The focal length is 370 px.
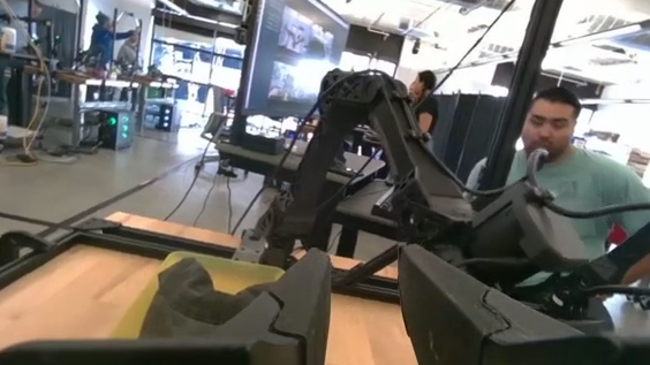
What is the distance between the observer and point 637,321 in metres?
2.952

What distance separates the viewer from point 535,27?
0.608 metres

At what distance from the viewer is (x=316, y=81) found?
1.470 m

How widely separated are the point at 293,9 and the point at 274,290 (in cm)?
124.5

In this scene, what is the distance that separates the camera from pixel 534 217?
0.285 m

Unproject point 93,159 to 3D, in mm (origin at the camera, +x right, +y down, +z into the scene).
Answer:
(-2595, -258, 4180)

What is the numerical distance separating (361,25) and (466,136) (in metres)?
2.132

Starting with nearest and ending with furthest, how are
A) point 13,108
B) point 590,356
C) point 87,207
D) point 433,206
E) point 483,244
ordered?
point 590,356, point 483,244, point 433,206, point 87,207, point 13,108

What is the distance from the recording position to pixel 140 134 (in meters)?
5.387

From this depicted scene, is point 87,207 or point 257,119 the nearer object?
point 257,119

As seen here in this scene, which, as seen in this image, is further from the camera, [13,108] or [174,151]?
[174,151]

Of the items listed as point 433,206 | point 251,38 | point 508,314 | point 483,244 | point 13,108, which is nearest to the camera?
point 508,314

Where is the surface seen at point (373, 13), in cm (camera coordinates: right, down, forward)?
(68.3, -235.8, 521.6)

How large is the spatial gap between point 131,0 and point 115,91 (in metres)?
1.215

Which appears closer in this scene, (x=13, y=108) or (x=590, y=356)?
(x=590, y=356)

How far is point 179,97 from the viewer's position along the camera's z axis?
17.400 feet

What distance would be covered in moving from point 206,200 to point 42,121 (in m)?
2.105

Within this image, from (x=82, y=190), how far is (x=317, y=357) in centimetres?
377.7

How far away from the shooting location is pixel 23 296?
19.93 inches

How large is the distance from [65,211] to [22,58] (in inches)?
80.30

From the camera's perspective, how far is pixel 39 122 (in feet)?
13.043

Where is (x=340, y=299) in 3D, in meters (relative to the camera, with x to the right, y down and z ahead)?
(0.029, 0.218, 0.689)

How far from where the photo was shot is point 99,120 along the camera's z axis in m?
4.667
